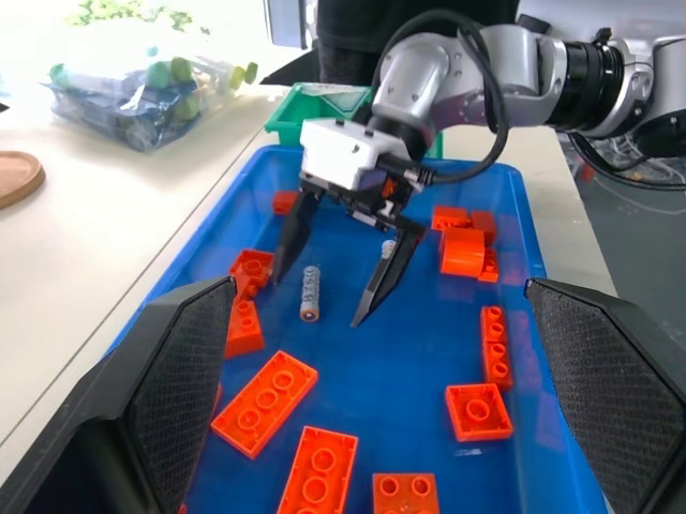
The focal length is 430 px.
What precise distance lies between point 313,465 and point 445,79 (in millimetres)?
242

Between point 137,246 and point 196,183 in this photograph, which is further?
point 196,183

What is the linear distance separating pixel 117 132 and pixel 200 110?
0.384 feet

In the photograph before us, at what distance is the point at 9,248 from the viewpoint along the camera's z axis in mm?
387

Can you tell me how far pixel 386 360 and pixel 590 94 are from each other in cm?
22.3

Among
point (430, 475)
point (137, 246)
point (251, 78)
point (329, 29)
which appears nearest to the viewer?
point (430, 475)

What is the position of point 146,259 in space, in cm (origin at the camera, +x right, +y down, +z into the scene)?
(-17.1, -0.2, 36.2)

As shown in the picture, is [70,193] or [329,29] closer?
[70,193]

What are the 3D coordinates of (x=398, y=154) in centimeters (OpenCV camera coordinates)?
(3.0, -6.0, 23.7)

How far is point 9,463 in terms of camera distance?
9.31 inches

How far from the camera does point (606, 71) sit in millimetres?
277

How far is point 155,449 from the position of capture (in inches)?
2.44

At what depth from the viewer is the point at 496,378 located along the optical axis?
0.251 m

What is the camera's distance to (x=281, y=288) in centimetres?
32.1

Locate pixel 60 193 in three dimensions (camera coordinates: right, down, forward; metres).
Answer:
(-0.316, -0.076, 0.461)

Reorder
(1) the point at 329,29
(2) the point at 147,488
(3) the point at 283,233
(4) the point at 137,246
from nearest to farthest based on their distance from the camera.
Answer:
(2) the point at 147,488
(3) the point at 283,233
(4) the point at 137,246
(1) the point at 329,29

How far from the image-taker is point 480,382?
0.259 m

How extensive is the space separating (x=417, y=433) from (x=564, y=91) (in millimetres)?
239

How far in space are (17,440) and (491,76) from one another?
35.9cm

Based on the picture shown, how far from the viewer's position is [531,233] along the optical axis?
29.0cm

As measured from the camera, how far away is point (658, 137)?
0.281 metres

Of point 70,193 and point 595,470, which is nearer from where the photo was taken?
point 595,470

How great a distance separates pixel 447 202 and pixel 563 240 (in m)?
0.109
